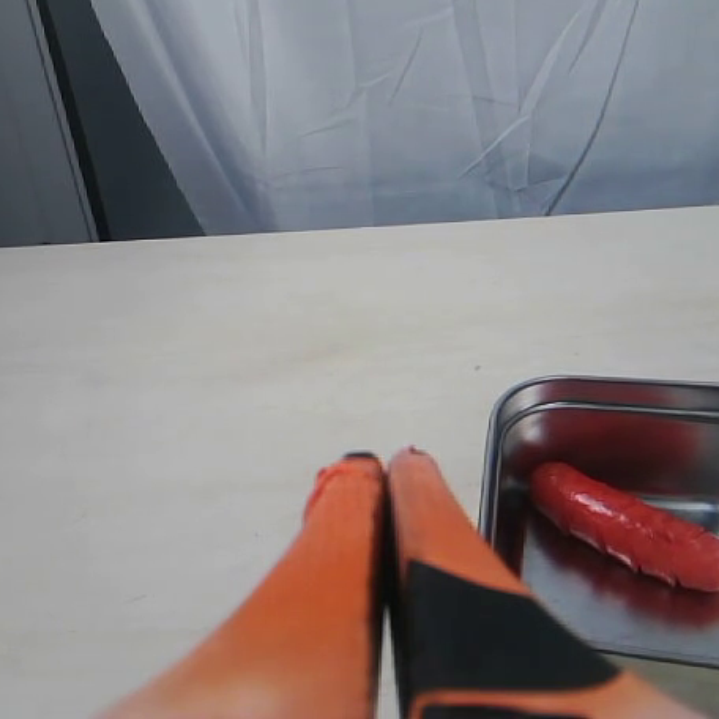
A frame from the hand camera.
What vertical jog, in the end effector's frame, puts the fingertips in line with the sausage located at (664, 546) (centimeters)?
down: 14.3 centimeters
side-to-side offset of the sausage located at (664, 546) from fingertips
Give it in centimeters.
right: 12.2 centimeters
Tool tip moves 8 centimeters along its heading. Still short of the sausage located at (664, 546) afterwards?
yes
